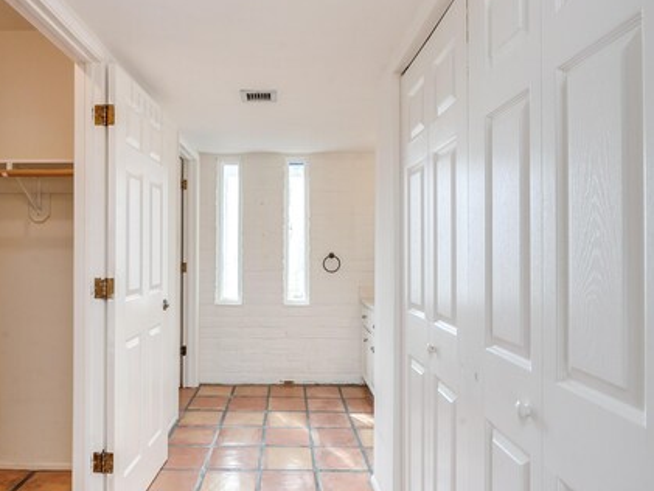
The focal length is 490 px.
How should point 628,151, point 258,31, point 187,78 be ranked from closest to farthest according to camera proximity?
point 628,151 < point 258,31 < point 187,78

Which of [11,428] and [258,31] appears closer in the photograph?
[258,31]

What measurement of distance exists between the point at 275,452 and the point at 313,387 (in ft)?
5.23

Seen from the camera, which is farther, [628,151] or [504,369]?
[504,369]

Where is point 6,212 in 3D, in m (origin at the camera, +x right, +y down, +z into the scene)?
(-1.83, -0.19, 2.56)

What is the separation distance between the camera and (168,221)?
327cm

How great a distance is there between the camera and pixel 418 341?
6.91ft

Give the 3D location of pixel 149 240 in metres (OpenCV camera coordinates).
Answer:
(-1.01, -0.03, 2.65)

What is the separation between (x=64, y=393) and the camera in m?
2.60

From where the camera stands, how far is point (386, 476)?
2.49 metres

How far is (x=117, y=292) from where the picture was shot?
7.05ft

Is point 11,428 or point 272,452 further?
point 272,452

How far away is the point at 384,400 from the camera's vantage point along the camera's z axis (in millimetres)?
2586

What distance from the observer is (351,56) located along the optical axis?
2.38 metres

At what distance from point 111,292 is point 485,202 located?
162 cm

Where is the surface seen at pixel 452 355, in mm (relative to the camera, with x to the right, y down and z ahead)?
(407, 363, 1690)

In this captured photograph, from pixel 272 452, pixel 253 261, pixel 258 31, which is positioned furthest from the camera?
pixel 253 261

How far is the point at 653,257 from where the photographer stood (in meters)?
0.76

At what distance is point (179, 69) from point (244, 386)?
3.21 m

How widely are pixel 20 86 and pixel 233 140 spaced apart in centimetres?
192

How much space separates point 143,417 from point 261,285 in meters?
2.33

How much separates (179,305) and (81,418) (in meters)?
2.22

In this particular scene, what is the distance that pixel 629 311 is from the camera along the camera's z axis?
0.86 metres
